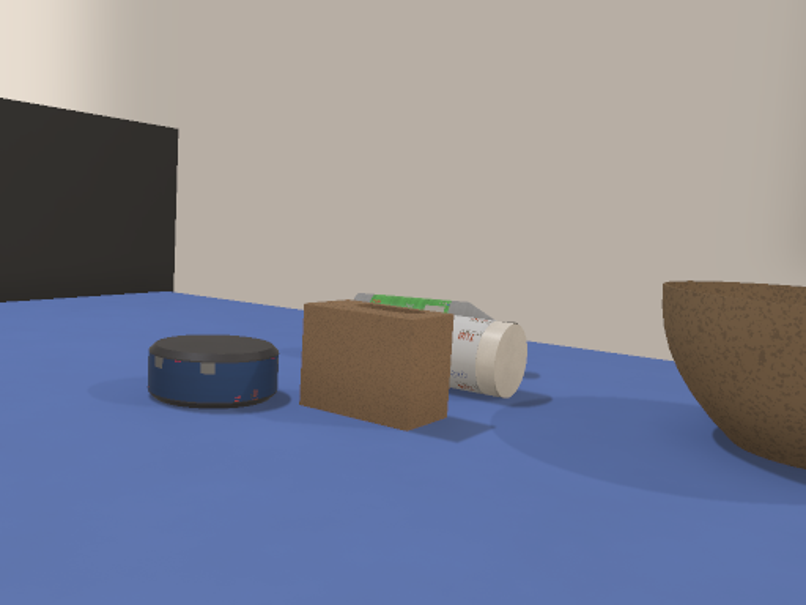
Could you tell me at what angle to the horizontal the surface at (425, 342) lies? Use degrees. 90 deg
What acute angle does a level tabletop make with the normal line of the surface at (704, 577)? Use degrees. 90 deg
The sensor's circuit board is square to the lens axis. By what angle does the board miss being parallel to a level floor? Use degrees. 84 deg
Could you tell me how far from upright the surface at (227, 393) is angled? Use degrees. 0 deg
